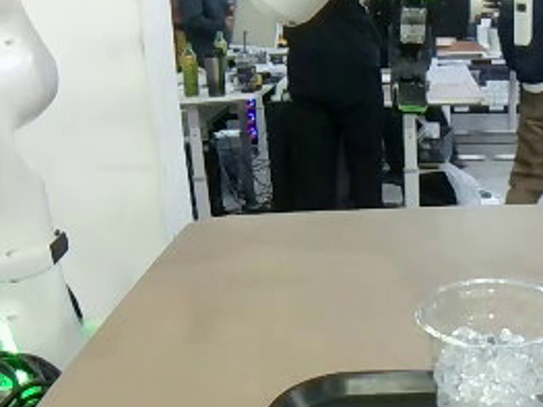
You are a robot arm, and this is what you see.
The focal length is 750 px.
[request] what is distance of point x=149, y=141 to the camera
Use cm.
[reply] Relative to the camera, point x=149, y=141 sits at a depth of 192.1 cm.
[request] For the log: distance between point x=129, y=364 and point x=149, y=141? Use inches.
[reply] Point x=129, y=364 and point x=149, y=141 are 52.9 in apart.
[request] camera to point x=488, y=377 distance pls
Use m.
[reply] Measured from the camera, point x=488, y=377 is 0.371 m away.
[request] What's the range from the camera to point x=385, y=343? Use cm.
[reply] Along the camera's viewing axis, point x=385, y=343 is 60.1 cm out.
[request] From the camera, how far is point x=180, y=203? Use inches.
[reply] Looking through the camera, point x=180, y=203 is about 83.2 in away.
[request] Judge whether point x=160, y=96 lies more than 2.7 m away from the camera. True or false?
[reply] False.
